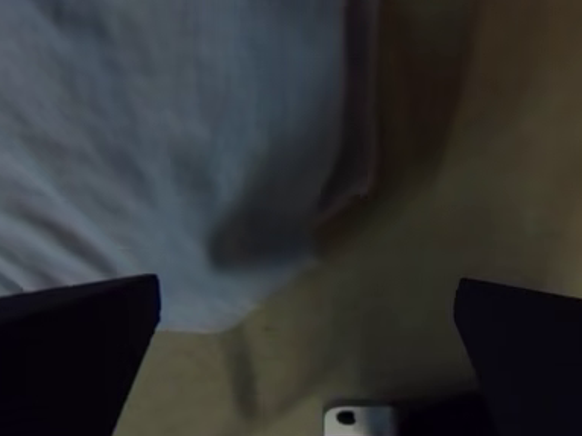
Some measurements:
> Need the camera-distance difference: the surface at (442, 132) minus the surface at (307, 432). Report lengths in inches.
-3.6 in
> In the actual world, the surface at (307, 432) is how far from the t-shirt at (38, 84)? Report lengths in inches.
6.7 in
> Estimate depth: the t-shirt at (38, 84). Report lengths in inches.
4.5 in
